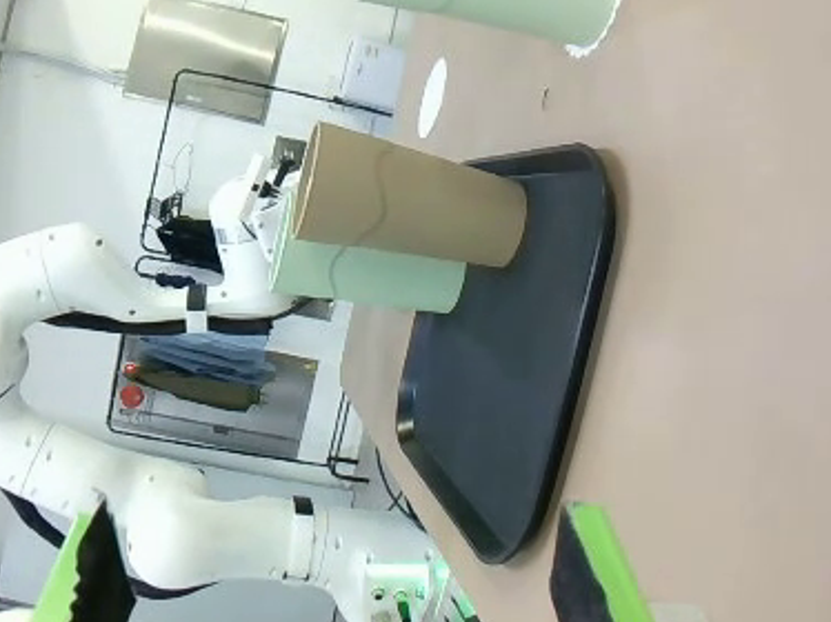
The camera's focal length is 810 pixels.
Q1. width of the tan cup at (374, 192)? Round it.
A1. Maybe 7cm.

